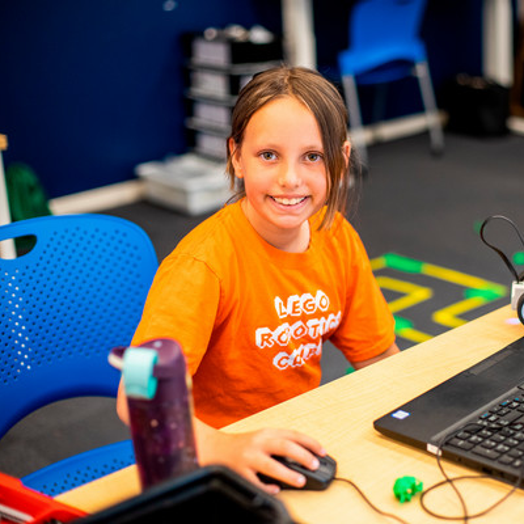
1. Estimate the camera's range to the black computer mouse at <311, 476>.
1.64 meters
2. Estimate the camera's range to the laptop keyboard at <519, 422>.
1.76 meters
